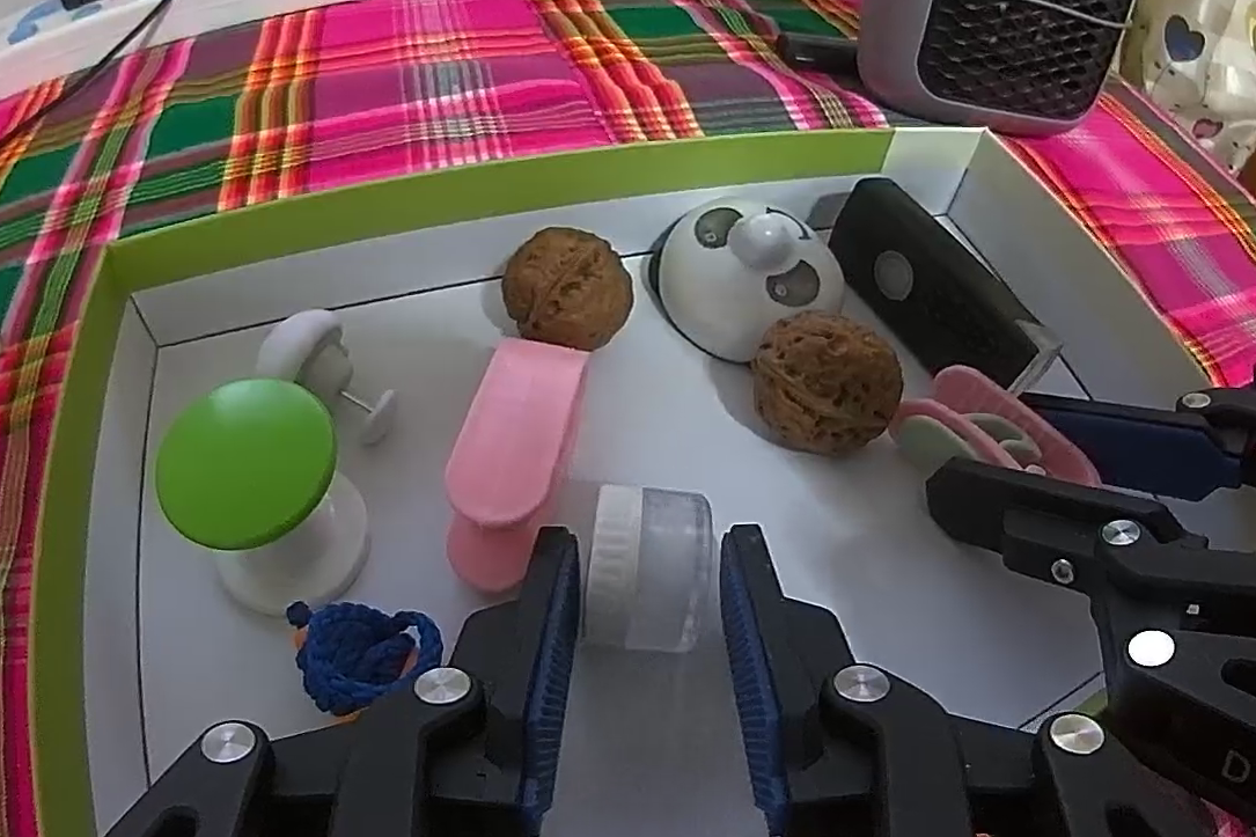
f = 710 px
Query: To keep a tool well away from the pink clamp at [521, 443], on which side of the white round toy at [747, 273] should it wait, right or left in the image?
Result: right
Query: Which side of the frame, left or right, would you cut away to lose the green-topped knob at [249, 443] while keeping the white round toy at [747, 273]?
Result: left
Query: If x-coordinates increased from the right edge toward the left edge, would the green-topped knob at [249, 443] have a lower x-coordinate than the pink clamp at [521, 443]?
Result: no
Query: If pixels are streamed from the bottom row upward, does the green-topped knob at [249, 443] arrive after the white round toy at [747, 273]?
Result: no
